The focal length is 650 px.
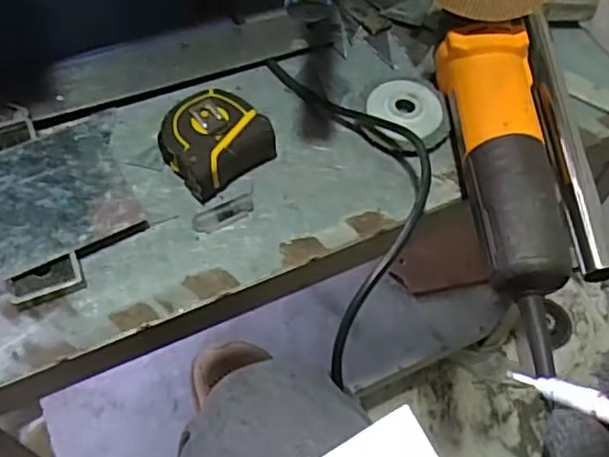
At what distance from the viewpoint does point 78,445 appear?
0.763 meters

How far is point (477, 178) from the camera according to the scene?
44.0 centimetres

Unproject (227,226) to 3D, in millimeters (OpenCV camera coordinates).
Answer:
(-54, -2, 462)

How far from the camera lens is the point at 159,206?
46.8 centimetres

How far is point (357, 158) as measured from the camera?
498mm

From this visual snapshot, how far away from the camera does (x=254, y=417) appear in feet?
1.084

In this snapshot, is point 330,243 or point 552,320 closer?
point 330,243

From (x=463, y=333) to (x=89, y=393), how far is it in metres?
0.471

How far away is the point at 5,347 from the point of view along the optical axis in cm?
41.2

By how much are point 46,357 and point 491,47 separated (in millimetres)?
368

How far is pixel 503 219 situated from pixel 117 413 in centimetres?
55.5

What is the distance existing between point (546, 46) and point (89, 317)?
420mm

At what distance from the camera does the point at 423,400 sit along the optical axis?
94.9cm

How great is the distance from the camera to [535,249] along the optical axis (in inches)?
15.71

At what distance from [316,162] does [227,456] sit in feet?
0.799

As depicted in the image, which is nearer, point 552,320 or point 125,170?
point 125,170

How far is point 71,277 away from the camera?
0.428 meters

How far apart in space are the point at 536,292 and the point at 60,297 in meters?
0.310

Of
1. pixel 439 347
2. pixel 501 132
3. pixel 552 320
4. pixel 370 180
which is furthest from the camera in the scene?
pixel 552 320

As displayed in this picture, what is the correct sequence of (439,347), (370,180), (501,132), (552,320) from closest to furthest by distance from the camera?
(501,132) < (370,180) < (439,347) < (552,320)

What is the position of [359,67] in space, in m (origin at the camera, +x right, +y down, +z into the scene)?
(0.047, -0.136, 0.547)

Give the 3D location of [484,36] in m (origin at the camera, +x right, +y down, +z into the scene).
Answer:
(0.132, -0.141, 0.470)

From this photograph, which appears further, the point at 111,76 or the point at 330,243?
the point at 111,76
